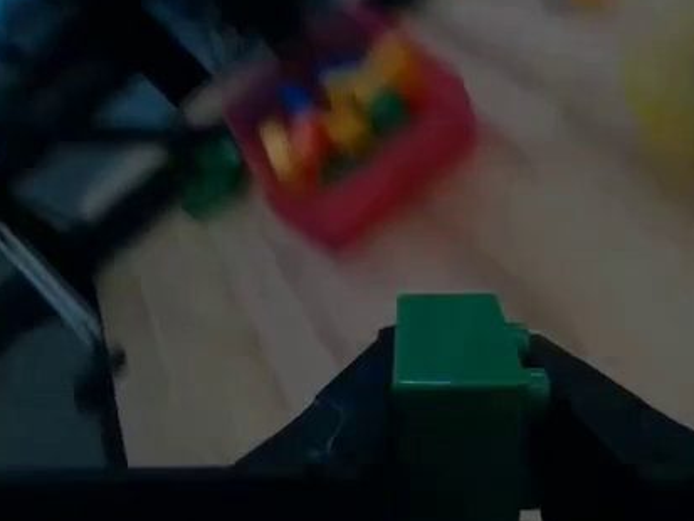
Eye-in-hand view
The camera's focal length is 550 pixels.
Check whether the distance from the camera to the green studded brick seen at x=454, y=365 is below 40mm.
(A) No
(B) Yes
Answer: (A)
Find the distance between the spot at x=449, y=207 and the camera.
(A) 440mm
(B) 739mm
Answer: (A)
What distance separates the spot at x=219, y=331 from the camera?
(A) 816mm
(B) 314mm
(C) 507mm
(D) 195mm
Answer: (C)
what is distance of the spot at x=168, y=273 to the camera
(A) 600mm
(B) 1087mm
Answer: (A)
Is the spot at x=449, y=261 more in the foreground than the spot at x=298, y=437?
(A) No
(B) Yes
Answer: (A)
